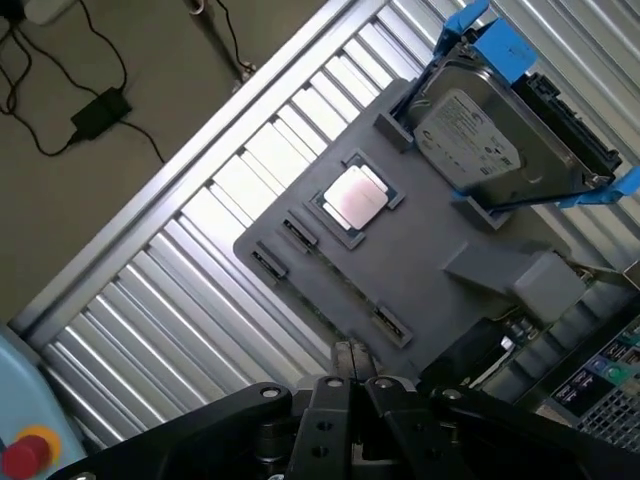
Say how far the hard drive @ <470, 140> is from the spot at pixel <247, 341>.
Around 24.3cm
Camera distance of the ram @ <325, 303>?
Around 34.0cm
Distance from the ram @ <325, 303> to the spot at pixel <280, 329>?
Around 4.8cm
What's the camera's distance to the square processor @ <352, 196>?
Around 32.2cm
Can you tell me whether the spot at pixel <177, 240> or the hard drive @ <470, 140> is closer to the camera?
The hard drive @ <470, 140>
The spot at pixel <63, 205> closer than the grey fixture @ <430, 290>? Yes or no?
No
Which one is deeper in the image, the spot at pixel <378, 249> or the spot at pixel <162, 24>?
The spot at pixel <162, 24>
